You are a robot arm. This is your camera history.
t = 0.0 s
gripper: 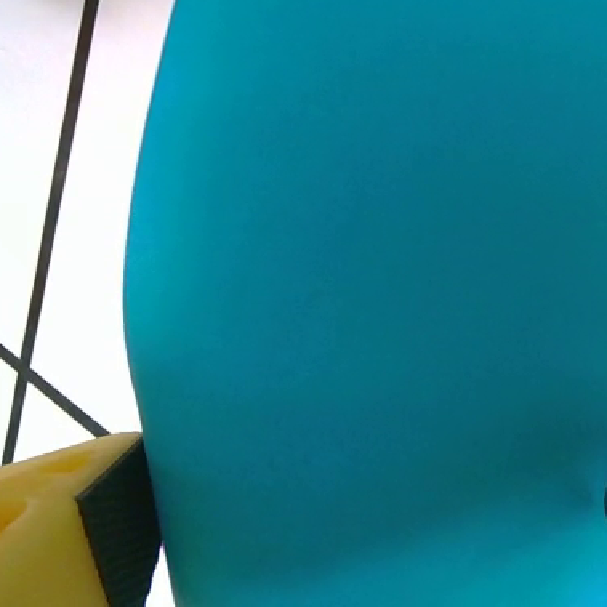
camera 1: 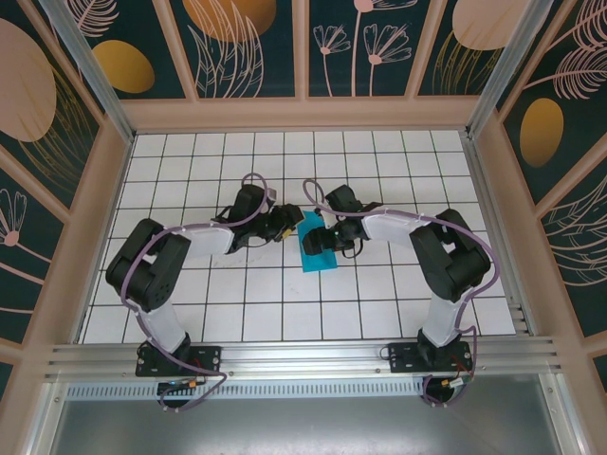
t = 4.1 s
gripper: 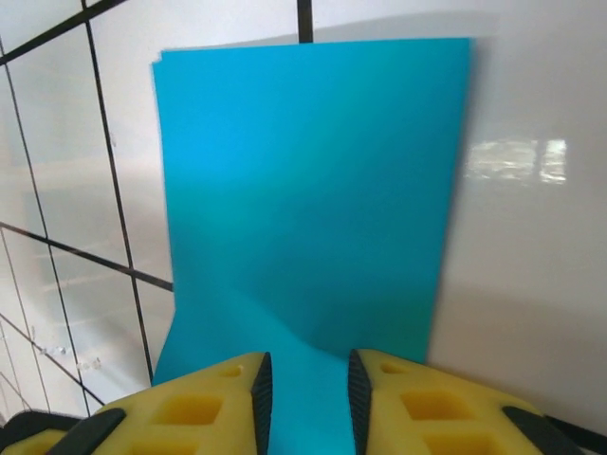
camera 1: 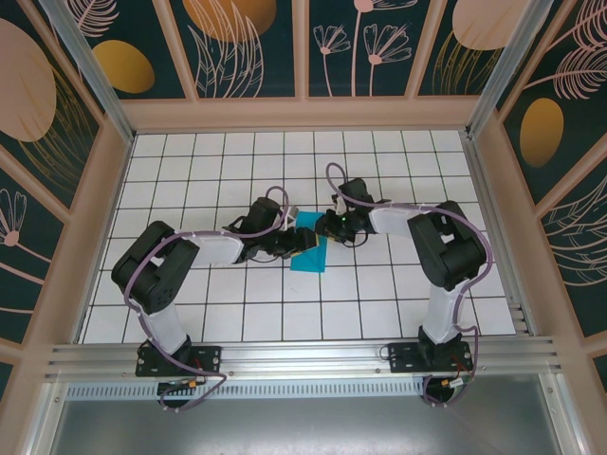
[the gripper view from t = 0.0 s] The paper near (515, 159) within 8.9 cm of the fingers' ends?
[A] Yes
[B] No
A
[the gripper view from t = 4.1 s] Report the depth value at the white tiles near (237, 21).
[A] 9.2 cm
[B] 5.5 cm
A
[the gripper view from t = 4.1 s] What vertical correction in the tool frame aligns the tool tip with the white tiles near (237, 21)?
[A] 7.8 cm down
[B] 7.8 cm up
B
